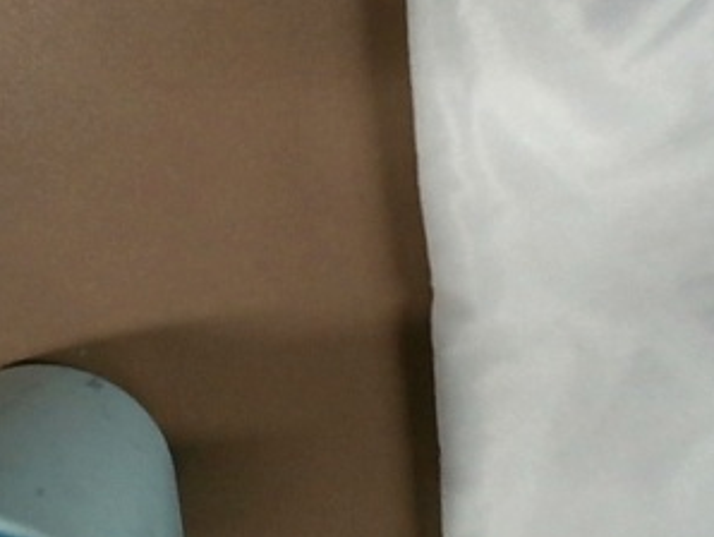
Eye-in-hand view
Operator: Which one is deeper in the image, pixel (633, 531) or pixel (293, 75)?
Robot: That's pixel (633, 531).
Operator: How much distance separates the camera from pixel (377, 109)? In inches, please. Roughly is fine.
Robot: Around 8 inches.
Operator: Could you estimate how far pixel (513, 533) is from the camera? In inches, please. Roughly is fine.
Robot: About 9 inches.
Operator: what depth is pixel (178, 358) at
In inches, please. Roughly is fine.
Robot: Looks like 8 inches.
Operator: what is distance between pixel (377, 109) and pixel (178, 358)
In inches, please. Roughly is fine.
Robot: Roughly 3 inches in a straight line.
